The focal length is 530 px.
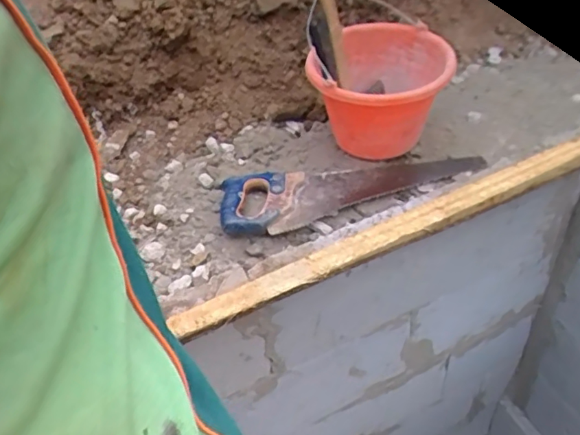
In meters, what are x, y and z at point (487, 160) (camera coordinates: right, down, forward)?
(0.347, -0.099, 0.929)

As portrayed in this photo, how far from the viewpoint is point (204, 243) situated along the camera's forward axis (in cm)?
83.2

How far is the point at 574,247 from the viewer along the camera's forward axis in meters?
1.03

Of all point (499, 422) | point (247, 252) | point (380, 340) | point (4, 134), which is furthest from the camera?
point (499, 422)

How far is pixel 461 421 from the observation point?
1397 millimetres

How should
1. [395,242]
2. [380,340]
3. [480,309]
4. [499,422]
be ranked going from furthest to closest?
[499,422]
[480,309]
[380,340]
[395,242]

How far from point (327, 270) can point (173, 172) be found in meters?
0.40

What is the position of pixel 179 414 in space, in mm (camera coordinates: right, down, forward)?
(-42, 76, 203)

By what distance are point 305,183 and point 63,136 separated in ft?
2.33

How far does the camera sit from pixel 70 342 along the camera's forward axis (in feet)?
0.58

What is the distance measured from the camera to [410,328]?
0.97 metres

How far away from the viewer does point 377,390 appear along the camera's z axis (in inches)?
41.34

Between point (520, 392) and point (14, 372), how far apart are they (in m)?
1.44

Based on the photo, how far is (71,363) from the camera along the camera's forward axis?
17.7 cm

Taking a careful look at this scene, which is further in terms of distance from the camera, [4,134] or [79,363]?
[79,363]

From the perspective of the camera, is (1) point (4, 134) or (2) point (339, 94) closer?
(1) point (4, 134)

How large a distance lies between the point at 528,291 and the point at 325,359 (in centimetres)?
49.1

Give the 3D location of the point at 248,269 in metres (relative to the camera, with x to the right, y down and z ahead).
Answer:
(-0.062, 0.078, 0.783)

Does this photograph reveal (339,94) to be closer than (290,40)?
Yes

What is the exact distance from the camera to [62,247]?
7.04 inches

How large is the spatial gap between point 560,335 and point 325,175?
668mm

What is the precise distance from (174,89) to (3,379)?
0.91 meters

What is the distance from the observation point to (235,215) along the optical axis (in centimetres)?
81.4
